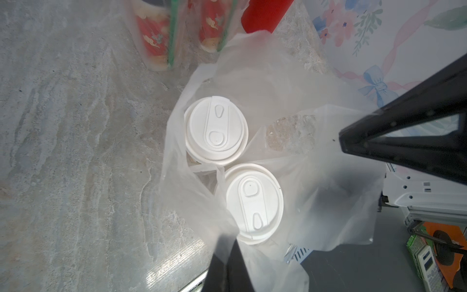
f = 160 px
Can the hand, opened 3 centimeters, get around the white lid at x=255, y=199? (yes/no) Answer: no
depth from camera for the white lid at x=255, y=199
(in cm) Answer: 19.2 centimeters
